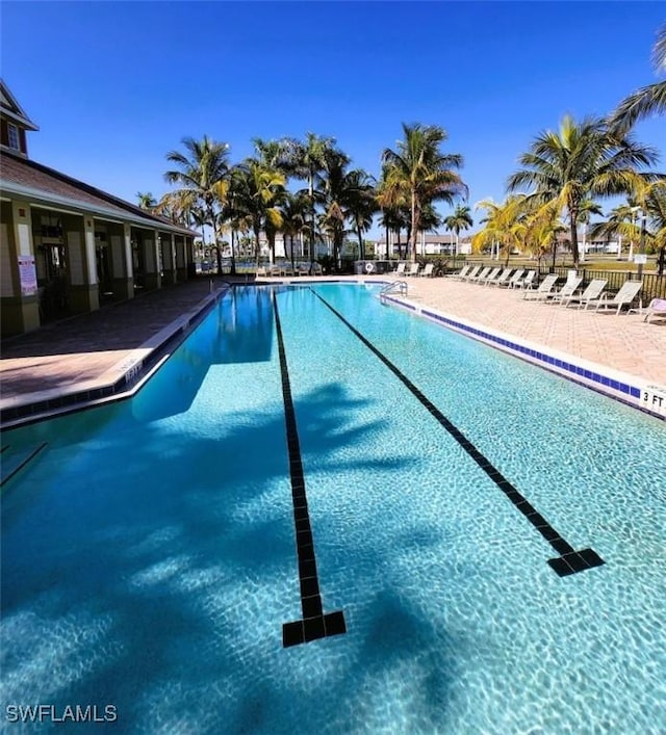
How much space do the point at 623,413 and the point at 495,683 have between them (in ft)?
16.3

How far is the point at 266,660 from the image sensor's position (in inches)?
107

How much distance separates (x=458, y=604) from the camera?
312 centimetres

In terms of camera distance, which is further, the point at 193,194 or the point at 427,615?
the point at 193,194

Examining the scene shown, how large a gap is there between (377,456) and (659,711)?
3.29m

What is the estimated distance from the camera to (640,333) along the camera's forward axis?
10211 mm

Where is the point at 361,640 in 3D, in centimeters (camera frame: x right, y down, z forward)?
(17, 158, 282)

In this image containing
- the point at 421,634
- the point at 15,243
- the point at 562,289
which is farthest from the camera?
the point at 562,289

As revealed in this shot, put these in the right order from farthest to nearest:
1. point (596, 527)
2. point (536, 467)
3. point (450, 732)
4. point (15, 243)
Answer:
point (15, 243)
point (536, 467)
point (596, 527)
point (450, 732)

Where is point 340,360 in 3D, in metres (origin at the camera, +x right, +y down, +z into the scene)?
(0.16, -0.15, 10.04)

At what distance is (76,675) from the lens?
2623 millimetres

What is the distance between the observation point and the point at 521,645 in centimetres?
277

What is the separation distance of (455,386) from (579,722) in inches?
232

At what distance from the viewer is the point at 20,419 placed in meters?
6.14

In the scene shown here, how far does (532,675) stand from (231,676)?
1.59 m

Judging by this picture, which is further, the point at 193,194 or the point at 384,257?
the point at 384,257

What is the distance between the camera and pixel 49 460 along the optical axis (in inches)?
211

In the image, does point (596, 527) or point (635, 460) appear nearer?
point (596, 527)

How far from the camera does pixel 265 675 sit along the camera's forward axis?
262cm

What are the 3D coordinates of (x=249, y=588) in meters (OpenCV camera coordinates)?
(-0.57, 1.50, 3.31)

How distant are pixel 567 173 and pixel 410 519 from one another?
1654cm

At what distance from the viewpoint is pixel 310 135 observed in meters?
31.7

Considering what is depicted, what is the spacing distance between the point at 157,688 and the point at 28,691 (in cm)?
67
